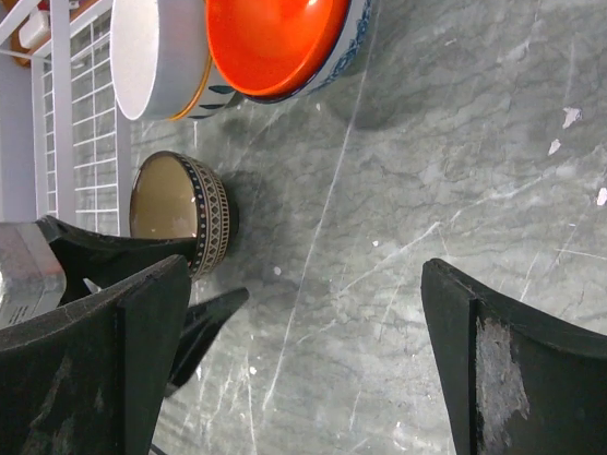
nearer item, the orange bowl at (x=275, y=19) vs the tan bowl at (x=177, y=211):
the orange bowl
point-to-point distance the orange bowl at (x=275, y=19)–the white bowl at (x=155, y=35):
81 millimetres
camera depth of the white bowl at (x=155, y=35):
284 millimetres
